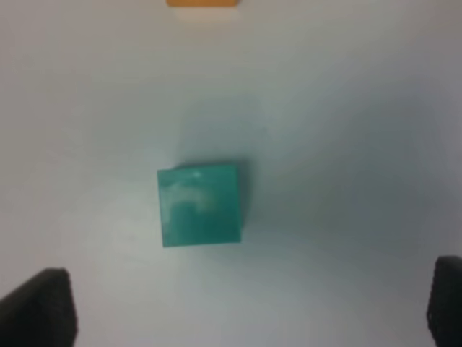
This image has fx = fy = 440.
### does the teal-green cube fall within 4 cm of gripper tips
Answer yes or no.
No.

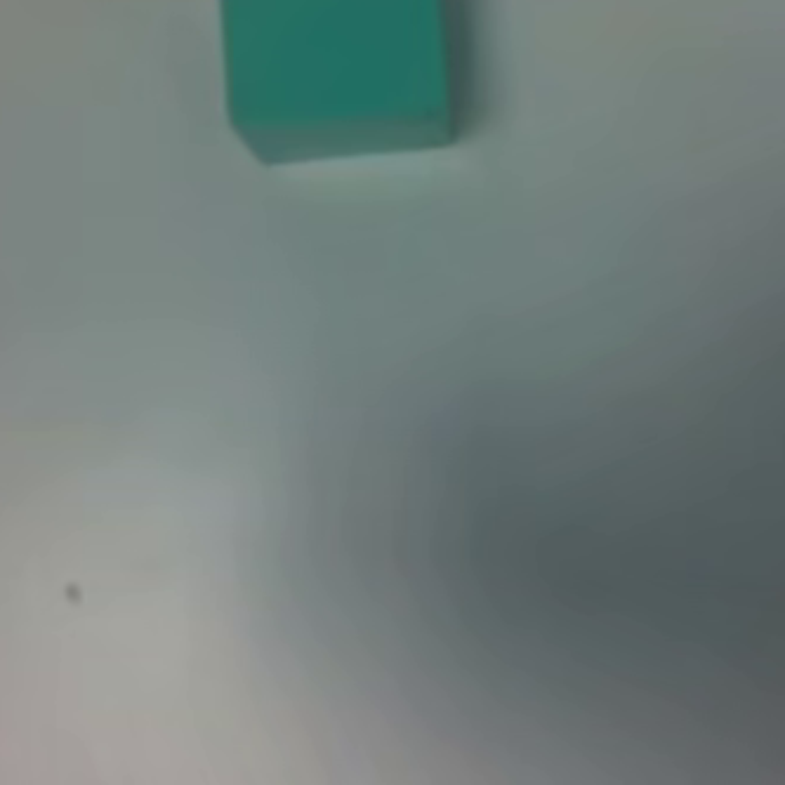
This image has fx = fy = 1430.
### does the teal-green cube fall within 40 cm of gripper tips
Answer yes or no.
Yes.

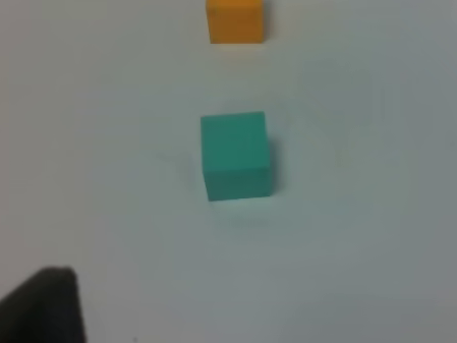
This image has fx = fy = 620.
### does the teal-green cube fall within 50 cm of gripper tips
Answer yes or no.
Yes.

